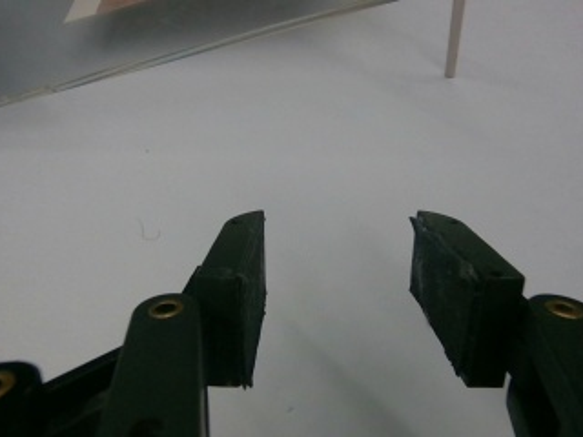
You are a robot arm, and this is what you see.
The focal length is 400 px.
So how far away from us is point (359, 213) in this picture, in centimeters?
18.3 cm or so.
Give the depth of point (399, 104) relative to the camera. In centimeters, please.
It's 22.7 cm away.
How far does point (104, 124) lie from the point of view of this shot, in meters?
Around 0.233 m.
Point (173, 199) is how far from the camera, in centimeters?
That's 19.5 cm.
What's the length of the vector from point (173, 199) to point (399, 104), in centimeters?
Roughly 13.7 cm in a straight line.
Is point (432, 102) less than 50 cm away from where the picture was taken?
Yes
